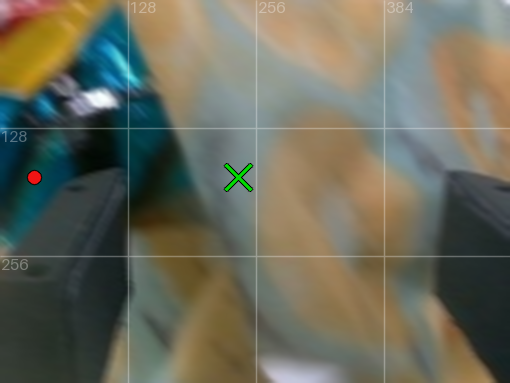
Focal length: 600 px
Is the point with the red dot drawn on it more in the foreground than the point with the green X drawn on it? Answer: No.
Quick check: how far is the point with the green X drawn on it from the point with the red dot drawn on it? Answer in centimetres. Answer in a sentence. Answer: Taking depth into account, the point with the green X drawn on it and the point with the red dot drawn on it are 6.1 centimeters apart.
